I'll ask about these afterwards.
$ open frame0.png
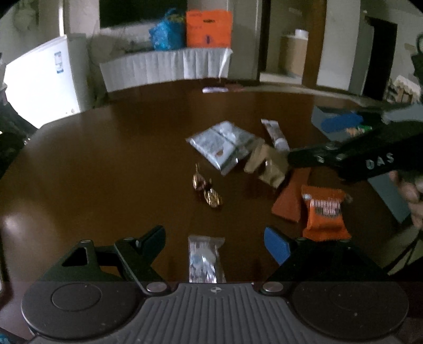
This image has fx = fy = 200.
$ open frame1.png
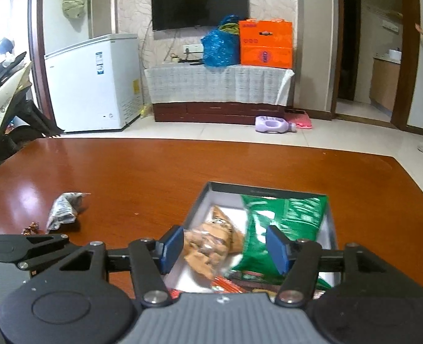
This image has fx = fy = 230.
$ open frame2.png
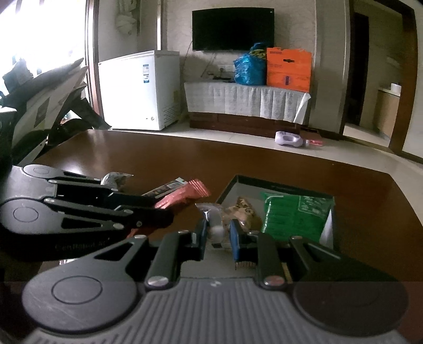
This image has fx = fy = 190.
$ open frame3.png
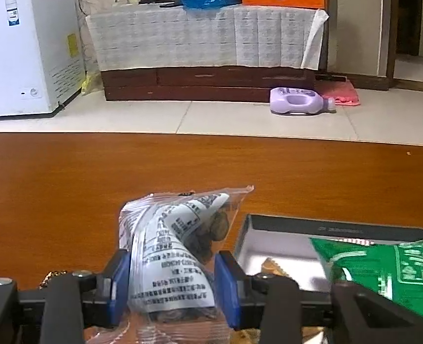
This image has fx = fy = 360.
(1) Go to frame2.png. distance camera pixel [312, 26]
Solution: 59.6 in
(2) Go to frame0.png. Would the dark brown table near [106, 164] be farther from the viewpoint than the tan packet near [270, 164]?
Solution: Yes
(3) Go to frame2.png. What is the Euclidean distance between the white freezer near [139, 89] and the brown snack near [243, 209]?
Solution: 82.5 in
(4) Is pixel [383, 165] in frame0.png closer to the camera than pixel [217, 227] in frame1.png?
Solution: Yes
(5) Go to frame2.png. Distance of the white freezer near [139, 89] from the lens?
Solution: 75.4 in
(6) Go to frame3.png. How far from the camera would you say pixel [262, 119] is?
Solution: 71.0 in
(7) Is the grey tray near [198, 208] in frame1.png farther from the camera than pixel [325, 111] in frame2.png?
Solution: No
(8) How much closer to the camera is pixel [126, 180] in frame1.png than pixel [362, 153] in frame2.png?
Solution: 53.2 in
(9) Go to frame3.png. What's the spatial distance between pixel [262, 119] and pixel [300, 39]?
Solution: 18.5 in
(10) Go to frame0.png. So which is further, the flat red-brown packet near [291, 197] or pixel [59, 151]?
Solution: Pixel [59, 151]
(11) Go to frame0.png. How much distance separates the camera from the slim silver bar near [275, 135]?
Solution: 12.8 in
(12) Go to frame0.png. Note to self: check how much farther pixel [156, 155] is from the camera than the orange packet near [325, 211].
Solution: 4.7 in
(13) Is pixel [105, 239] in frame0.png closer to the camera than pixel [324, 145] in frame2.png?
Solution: Yes
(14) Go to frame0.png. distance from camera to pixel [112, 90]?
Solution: 65.3 in
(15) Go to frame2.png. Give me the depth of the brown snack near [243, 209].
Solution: 10.8 in
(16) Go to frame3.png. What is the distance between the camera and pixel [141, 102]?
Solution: 81.2 in
